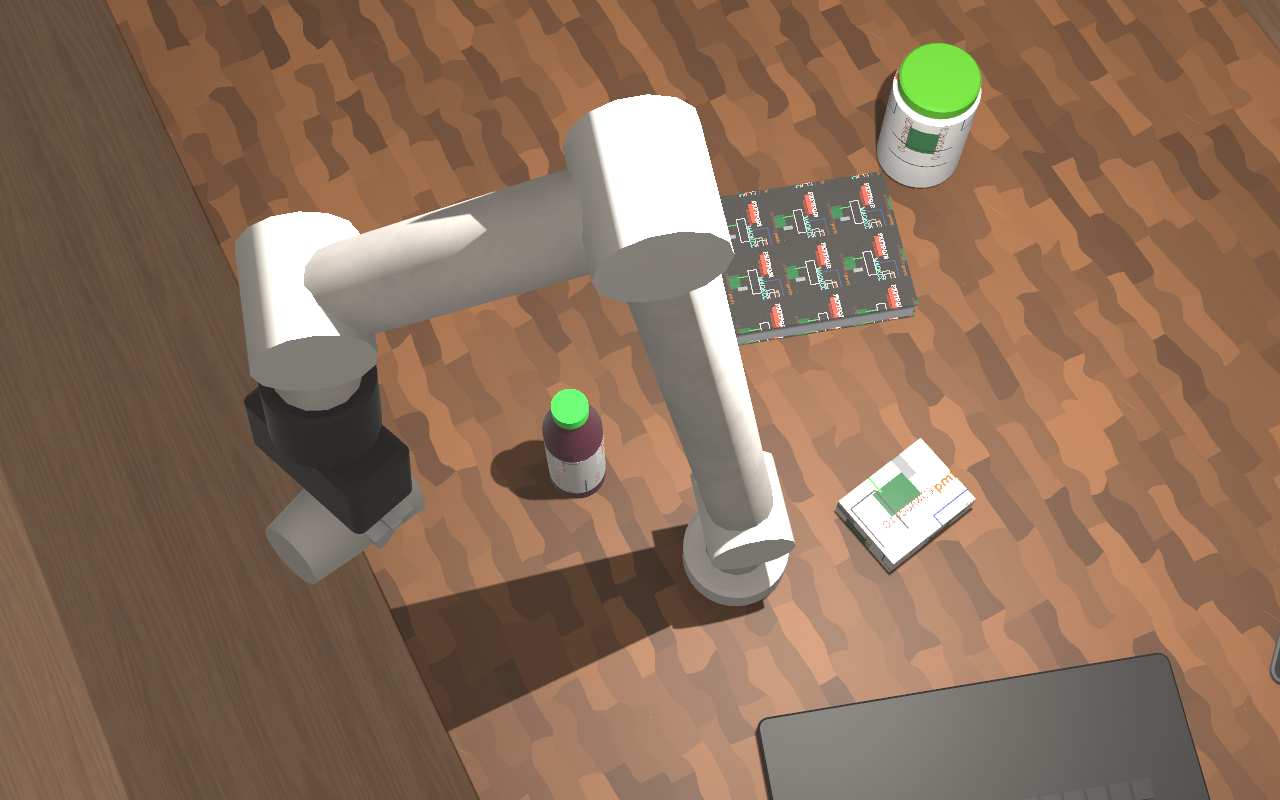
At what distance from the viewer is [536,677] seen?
1335 mm

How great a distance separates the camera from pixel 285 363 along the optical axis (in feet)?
2.76

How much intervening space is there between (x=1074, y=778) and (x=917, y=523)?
24.4 centimetres

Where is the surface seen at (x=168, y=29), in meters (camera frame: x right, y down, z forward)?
(-0.475, -0.373, 1.585)

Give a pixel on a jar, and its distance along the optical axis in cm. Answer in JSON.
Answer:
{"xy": [929, 114], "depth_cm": 139.5}

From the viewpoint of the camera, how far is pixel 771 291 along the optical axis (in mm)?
1441

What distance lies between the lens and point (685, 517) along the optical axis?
1.39 metres

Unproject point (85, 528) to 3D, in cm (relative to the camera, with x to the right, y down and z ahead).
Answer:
(-83.3, 19.3, 236.5)

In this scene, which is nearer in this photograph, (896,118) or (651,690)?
(651,690)

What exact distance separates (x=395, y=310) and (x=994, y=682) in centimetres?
71.7

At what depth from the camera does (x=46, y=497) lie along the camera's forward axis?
7.821ft

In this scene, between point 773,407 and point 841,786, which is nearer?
point 841,786

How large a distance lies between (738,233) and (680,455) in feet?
0.72

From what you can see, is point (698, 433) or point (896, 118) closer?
point (698, 433)

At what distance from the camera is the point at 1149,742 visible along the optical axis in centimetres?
130.0

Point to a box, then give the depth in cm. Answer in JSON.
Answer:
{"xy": [905, 504], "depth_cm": 136.2}

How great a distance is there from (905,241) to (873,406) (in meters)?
0.17

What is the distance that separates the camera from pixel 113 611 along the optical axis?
2.32 metres

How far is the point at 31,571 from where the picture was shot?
7.678ft
